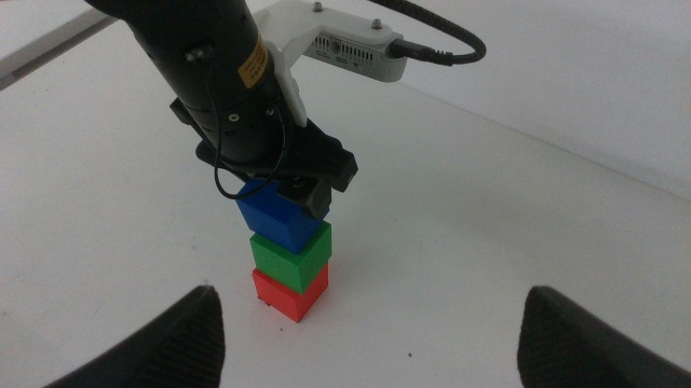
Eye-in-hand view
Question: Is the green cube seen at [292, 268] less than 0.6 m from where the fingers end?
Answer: yes

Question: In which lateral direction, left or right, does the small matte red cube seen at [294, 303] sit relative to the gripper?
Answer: left

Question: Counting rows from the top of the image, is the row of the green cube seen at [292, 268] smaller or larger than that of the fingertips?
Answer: smaller

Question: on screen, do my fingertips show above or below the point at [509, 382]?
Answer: above

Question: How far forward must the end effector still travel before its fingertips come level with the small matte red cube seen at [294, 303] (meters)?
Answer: 0.274 m

